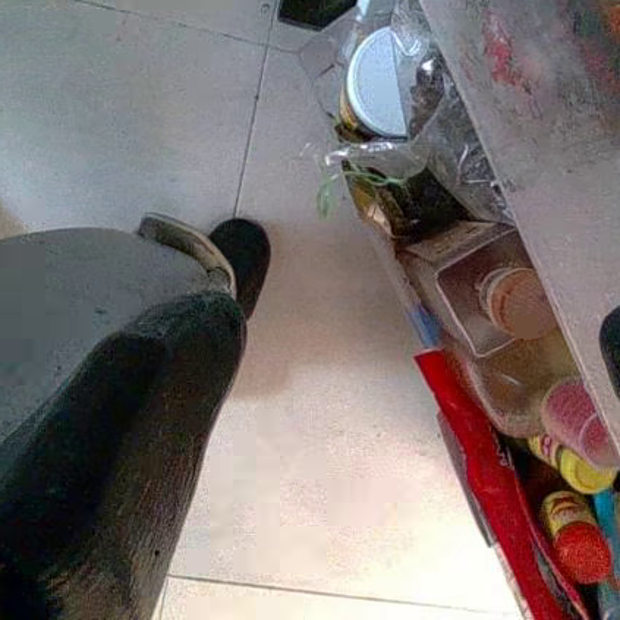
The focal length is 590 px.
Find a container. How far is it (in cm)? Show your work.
Location: (371, 106)
Edges: (361, 42), (375, 137)
Size in the image = sqrt((375 - 361)^2 + (137 - 42)^2) = 96 px
Physical size ≈ 6.4 cm
Distance = focal length * physical size / size in the image = 590 * 6.4 / 96 = 39.3 cm
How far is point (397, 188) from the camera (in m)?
0.430
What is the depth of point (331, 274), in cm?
63.4
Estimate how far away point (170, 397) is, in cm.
7.3
